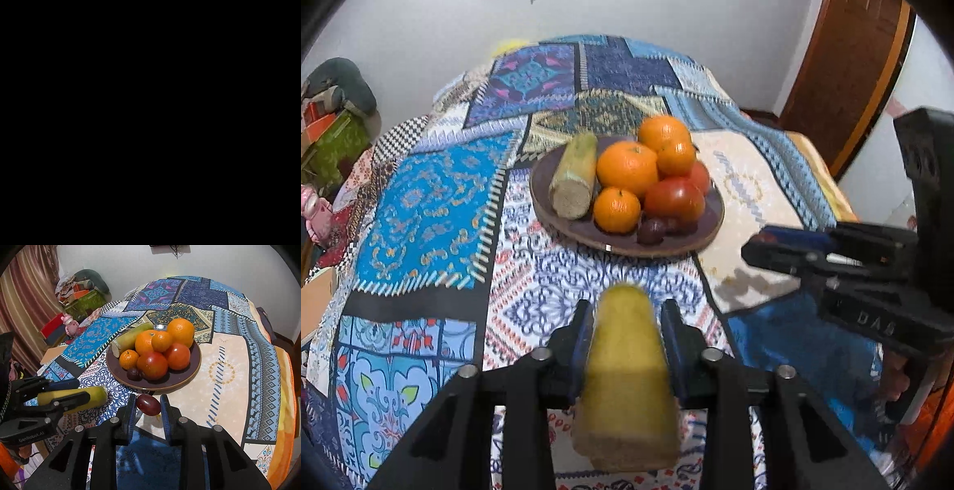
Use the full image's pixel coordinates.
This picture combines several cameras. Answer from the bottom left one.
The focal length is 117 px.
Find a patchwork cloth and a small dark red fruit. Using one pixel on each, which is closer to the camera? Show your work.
Patchwork cloth: pixel (235, 350), depth ~ 19.6 cm
Small dark red fruit: pixel (148, 404), depth ~ 10.8 cm
Compare the depths: 10.8 < 19.6
Answer: small dark red fruit
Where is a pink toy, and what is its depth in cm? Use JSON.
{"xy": [70, 323], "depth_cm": 76.1}
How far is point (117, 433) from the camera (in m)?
0.068
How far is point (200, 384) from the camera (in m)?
0.182
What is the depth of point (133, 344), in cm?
23.1
